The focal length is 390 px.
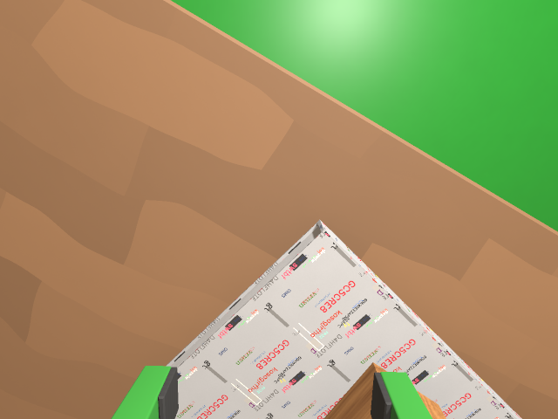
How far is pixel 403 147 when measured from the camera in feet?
0.707

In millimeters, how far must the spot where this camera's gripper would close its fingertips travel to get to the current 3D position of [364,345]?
95

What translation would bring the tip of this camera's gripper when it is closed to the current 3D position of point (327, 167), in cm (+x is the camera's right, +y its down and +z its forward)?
(2.9, -9.0, 7.6)

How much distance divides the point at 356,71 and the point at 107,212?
855 millimetres

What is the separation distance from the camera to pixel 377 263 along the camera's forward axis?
0.232 metres

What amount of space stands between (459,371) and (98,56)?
0.871 feet

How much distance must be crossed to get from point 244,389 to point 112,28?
0.693 ft

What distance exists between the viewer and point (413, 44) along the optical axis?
93.9cm

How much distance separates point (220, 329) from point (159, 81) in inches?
5.48

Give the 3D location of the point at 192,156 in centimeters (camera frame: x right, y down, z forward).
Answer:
(-4.8, -2.9, 21.6)

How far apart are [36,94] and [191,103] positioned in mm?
83

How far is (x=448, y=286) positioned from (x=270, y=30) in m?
0.848

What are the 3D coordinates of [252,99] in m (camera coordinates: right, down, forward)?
(-0.014, -0.059, 0.209)

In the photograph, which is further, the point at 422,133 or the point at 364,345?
the point at 422,133

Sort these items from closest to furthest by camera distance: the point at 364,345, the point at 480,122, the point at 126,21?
the point at 126,21, the point at 364,345, the point at 480,122

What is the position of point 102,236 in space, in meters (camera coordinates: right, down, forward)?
(-0.103, 0.016, 0.227)

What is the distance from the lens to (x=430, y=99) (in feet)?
3.183

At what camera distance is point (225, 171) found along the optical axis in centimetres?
21.8

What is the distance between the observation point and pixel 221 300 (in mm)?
237

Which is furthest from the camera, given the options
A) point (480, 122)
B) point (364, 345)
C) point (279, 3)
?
point (480, 122)

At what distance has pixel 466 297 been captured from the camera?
238mm

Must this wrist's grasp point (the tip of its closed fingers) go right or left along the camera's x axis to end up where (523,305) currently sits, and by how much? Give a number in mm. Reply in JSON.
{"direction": "right", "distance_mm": 152}

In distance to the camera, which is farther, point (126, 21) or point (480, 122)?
point (480, 122)

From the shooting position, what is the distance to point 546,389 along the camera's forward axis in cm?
25.4

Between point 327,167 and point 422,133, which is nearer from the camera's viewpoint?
point 327,167

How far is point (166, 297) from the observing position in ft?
0.776
